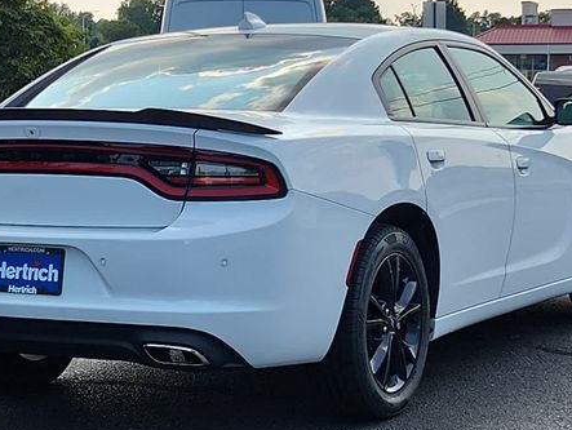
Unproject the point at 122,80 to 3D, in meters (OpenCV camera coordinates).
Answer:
(-0.72, -0.59, 5.46)

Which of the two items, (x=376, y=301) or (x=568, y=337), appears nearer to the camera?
(x=376, y=301)

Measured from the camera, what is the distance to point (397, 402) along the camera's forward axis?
496 centimetres

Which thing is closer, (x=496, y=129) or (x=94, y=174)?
(x=94, y=174)

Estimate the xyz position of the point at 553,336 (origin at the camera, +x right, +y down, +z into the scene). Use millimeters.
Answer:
(1442, 655, 6777)

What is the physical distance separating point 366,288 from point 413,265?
438 mm

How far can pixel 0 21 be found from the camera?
110 ft

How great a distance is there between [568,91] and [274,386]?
10664 mm

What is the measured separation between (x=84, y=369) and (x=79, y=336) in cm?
170

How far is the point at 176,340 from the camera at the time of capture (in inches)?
166

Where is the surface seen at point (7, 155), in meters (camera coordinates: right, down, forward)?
(-1.00, -0.21, 4.47)

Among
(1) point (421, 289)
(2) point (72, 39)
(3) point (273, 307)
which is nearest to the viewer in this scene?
(3) point (273, 307)

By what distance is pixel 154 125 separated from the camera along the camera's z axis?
4263mm

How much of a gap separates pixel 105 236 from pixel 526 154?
8.37ft

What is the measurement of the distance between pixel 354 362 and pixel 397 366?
459 millimetres

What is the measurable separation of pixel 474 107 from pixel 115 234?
2.28 meters

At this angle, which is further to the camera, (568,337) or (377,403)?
(568,337)

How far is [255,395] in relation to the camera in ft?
17.8

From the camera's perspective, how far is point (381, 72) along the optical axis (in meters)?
5.31

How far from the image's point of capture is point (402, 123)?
520 cm

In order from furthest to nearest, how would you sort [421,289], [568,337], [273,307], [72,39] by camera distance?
[72,39], [568,337], [421,289], [273,307]

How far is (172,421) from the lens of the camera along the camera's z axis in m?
5.00

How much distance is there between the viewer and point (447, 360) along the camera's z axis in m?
6.16
